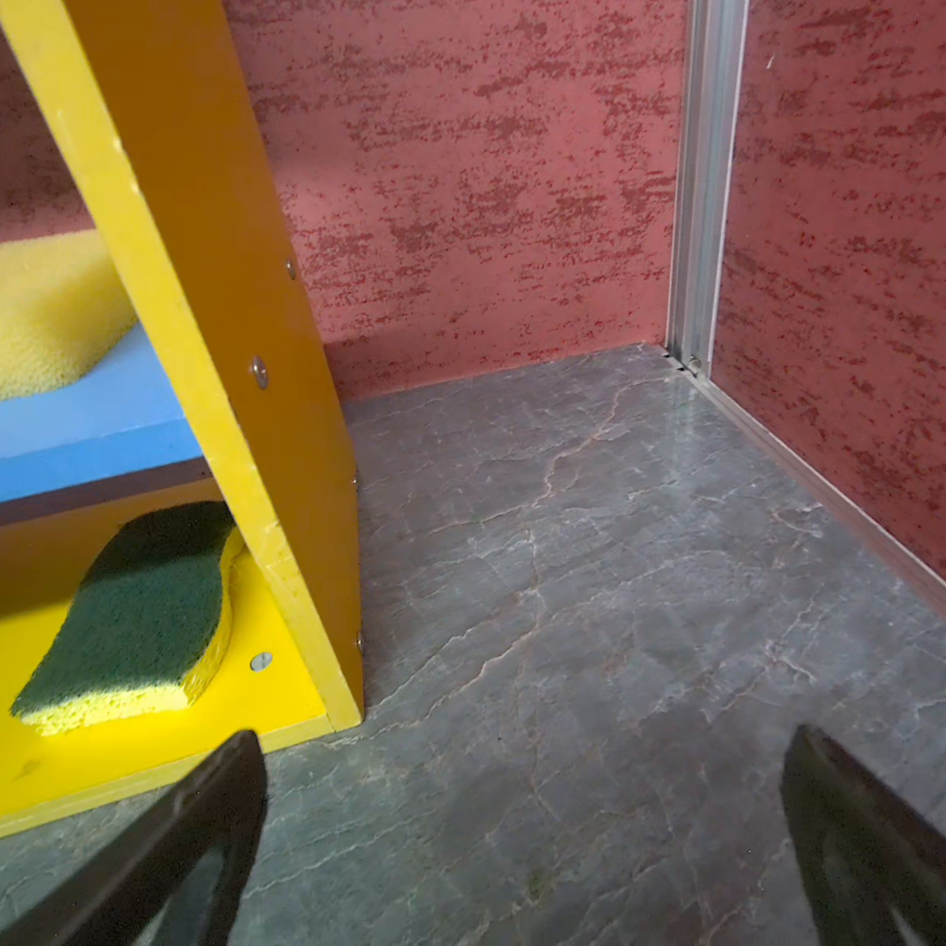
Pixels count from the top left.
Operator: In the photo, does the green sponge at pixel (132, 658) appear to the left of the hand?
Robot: yep
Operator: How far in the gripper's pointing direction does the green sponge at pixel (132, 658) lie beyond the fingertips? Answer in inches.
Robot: 4.0 in
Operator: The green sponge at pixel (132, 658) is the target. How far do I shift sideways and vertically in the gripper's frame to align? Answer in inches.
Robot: left: 6.1 in and down: 3.2 in
